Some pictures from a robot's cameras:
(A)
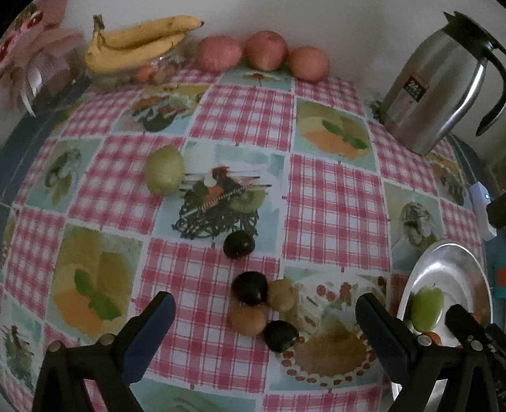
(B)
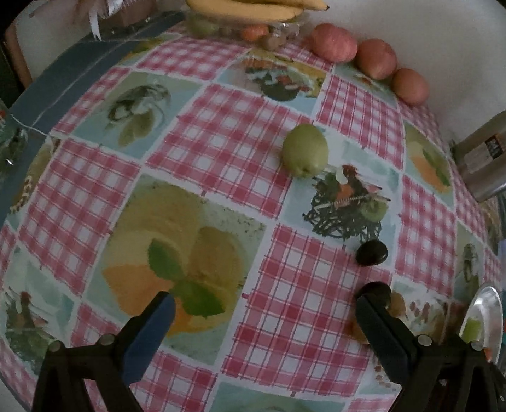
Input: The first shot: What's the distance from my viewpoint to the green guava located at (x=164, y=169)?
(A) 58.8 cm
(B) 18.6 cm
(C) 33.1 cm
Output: (B) 18.6 cm
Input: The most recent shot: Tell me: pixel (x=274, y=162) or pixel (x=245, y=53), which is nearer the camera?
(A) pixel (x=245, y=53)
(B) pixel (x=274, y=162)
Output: (B) pixel (x=274, y=162)
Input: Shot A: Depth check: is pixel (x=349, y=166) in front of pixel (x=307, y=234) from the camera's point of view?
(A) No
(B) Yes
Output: (A) No
